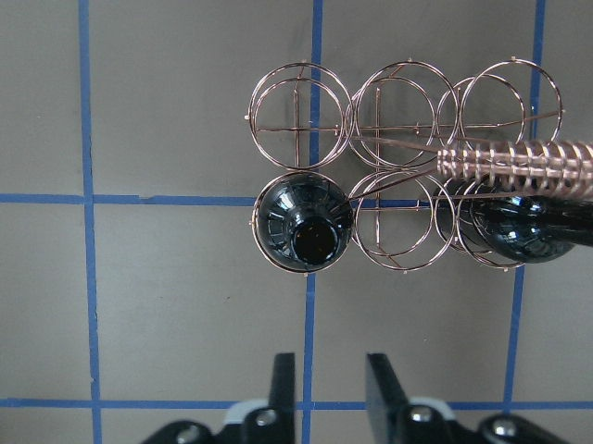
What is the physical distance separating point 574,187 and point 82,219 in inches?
18.21

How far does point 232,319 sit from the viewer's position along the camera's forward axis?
487 millimetres

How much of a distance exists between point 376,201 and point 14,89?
1.324 feet

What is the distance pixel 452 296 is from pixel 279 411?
417mm

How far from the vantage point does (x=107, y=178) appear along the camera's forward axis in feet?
1.520

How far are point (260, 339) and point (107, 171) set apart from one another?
25.3 cm

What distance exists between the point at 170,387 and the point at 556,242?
16.70 inches

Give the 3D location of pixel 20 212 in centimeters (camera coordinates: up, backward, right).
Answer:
(0.8, -46.5, -30.6)

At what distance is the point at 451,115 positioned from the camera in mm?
466

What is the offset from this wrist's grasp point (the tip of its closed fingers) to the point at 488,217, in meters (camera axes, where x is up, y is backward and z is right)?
(0.061, -0.172, 0.134)

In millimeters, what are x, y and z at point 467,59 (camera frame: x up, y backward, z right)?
(172, -459, 178)

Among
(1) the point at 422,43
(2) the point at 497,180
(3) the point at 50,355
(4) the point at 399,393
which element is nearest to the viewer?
(4) the point at 399,393

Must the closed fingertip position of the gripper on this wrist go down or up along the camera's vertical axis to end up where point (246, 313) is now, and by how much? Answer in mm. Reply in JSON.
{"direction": "down", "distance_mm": 47}

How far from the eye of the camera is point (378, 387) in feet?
0.433

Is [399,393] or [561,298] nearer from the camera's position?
[399,393]

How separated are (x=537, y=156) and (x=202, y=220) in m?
0.378

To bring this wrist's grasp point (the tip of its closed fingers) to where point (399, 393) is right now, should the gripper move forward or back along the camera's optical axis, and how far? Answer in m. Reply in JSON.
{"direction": "back", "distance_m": 0.033}

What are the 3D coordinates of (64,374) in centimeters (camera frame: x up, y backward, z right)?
(-17.8, -49.0, -27.3)

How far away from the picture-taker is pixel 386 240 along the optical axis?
48.0cm

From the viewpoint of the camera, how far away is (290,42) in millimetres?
451

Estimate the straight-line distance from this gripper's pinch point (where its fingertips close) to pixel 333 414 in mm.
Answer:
387

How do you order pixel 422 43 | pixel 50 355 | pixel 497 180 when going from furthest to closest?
pixel 50 355 > pixel 422 43 > pixel 497 180

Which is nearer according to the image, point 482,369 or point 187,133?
point 187,133

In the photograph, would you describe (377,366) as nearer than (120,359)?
Yes

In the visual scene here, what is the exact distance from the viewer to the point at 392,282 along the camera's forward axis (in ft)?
1.599

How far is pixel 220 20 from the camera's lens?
0.446m

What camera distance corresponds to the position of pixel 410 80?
0.437 metres
